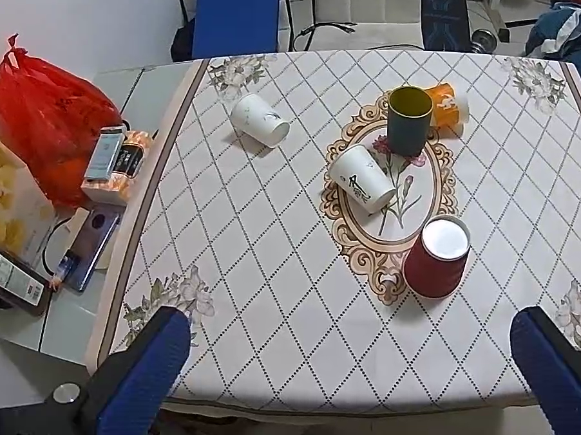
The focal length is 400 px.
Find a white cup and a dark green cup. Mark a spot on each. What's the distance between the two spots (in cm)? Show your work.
White cup: pixel (353, 170), depth ≈ 56.8 cm
Dark green cup: pixel (411, 103), depth ≈ 60.8 cm
Difference across the image ≈ 14.2 cm
Depth difference = 60.8 - 56.8 = 4.0 cm
Straight-line distance = sqrt(difference across the image^2 + depth difference^2) = sqrt(14.2^2 + 4.0^2) = 14.8 cm
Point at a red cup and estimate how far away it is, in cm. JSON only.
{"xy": [436, 260], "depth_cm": 44.7}
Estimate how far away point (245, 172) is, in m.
0.65
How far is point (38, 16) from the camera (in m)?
0.59
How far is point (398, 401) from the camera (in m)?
0.45
